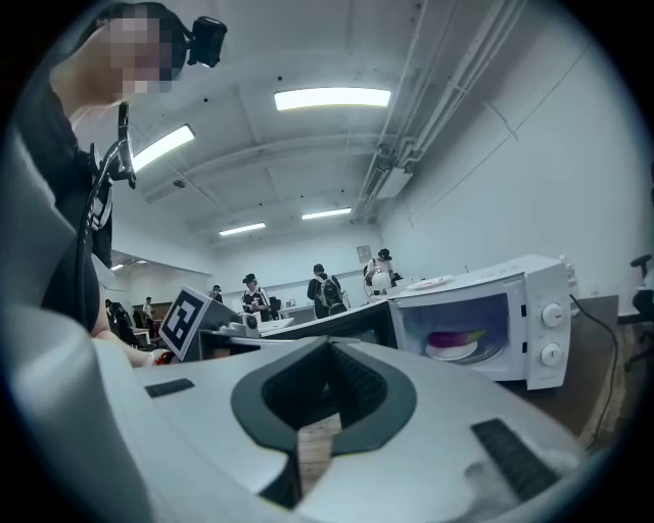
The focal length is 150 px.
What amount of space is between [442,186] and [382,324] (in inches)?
115.57

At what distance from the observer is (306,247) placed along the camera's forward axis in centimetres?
461.9

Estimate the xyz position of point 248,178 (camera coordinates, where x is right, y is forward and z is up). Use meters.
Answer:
(-1.548, 2.624, 1.590)

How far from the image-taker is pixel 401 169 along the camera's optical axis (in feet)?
8.173

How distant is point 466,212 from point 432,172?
3.275 feet

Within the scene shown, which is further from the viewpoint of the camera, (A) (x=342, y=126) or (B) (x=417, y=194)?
(B) (x=417, y=194)

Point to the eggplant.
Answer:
(456, 338)

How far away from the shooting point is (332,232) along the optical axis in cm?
480.1

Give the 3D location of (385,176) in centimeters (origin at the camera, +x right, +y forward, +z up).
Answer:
(113.1, 273.5, 164.7)

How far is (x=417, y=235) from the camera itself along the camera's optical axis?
10.484 feet

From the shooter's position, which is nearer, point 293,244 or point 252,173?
point 252,173

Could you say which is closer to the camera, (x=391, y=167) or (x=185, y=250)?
(x=391, y=167)

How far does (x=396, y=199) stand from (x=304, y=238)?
284.6 cm

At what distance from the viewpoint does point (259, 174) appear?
2.599 metres

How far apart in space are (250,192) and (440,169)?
12.237 feet

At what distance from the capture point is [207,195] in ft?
8.604

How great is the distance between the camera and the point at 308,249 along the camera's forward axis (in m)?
4.614

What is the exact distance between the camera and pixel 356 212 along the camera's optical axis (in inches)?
174.96
